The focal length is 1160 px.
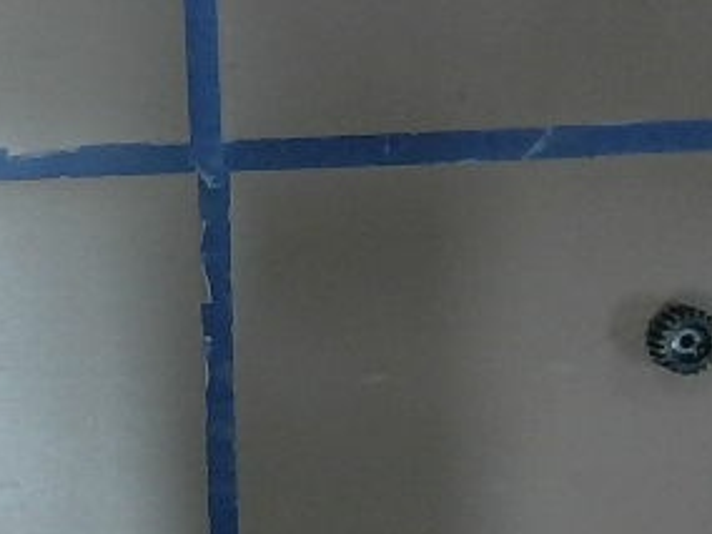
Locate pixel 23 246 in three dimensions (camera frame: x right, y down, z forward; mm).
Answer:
(-105, -7, 362)

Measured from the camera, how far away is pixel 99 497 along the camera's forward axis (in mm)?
376

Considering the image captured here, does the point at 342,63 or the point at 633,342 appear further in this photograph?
the point at 633,342

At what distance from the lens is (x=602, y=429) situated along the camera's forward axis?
39.9cm

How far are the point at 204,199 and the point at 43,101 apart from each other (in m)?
0.058

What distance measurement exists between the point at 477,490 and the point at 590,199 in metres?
0.102

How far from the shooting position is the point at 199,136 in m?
0.365

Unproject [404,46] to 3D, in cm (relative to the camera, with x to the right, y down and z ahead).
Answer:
(1.4, -6.8, 37.2)

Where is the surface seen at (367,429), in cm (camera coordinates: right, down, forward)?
(0.4, 5.4, 38.7)

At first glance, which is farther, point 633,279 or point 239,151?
point 633,279

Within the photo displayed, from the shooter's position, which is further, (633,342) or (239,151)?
(633,342)

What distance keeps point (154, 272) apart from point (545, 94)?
135 millimetres

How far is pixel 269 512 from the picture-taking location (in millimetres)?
386

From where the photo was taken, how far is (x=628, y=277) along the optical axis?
393 mm

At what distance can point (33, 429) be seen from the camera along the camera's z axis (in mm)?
370

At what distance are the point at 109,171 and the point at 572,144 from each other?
14.7cm

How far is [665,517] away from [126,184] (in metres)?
0.213

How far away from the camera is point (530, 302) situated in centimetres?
38.9

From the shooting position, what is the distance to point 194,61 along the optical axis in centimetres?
36.2

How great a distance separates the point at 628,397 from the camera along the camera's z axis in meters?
0.398

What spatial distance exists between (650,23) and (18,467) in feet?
0.805
